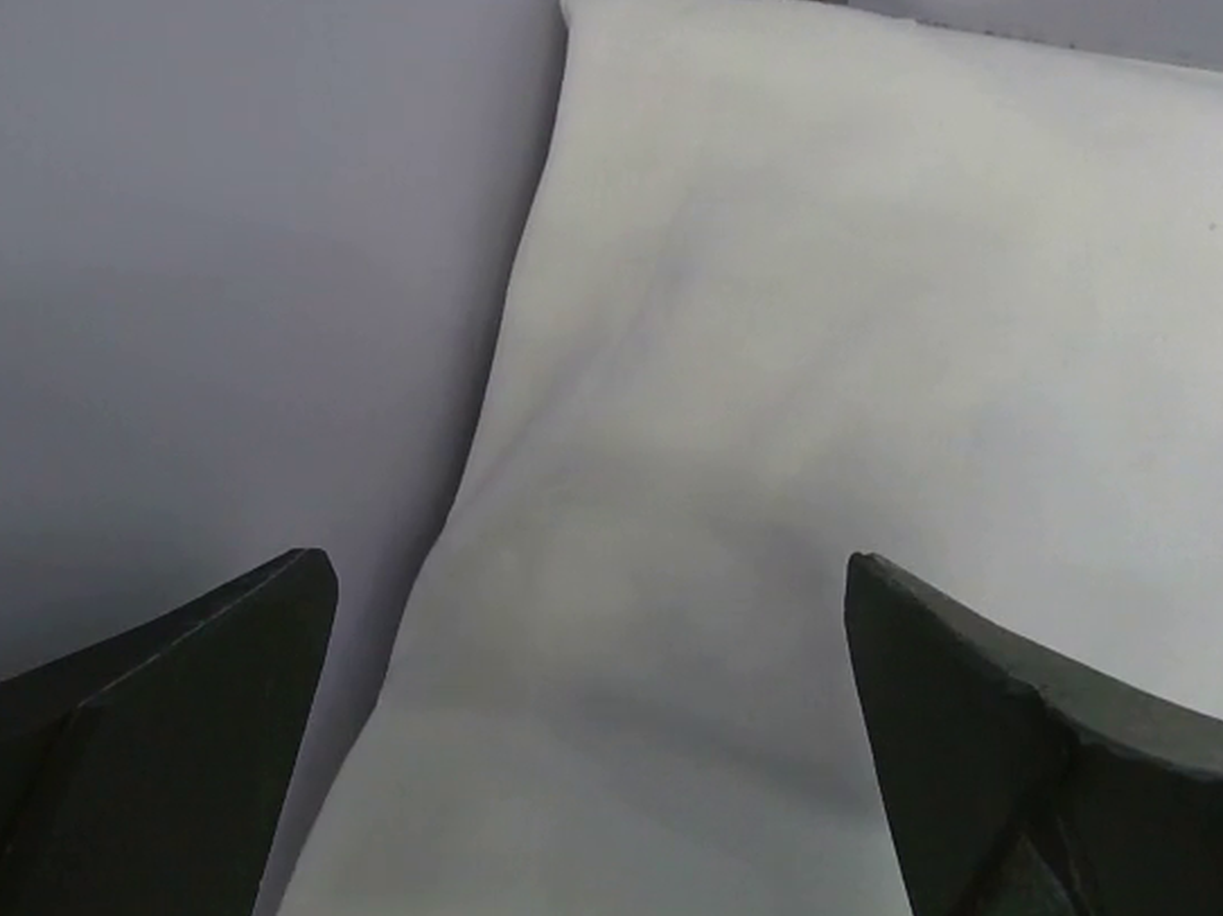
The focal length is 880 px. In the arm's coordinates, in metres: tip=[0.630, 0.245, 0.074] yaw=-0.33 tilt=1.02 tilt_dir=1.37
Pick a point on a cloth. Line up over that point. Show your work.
Cloth: pixel (973, 307)
Where the gripper would land: (644, 572)
Error right in the image ≈ 0.074 m
Error up in the image ≈ 0.058 m
Image right, in the arm's axes = (cos(yaw), sin(yaw)) = (cos(-0.33), sin(-0.33)) = (0.946, -0.324)
Image up, in the arm's axes = (-sin(yaw), cos(yaw)) = (0.324, 0.946)
Move = error right × image right + error up × image up = 0.074 × (0.946, -0.324) + 0.058 × (0.324, 0.946) = (0.089, 0.031) m
Goal = tip + move = (0.630, 0.245) + (0.089, 0.031) = (0.719, 0.276) m
Length of the move = √(0.089² + 0.031²) = 0.094 m
Lined up already (within 0.02 m)? 0.094 ≥ 0.02, so no
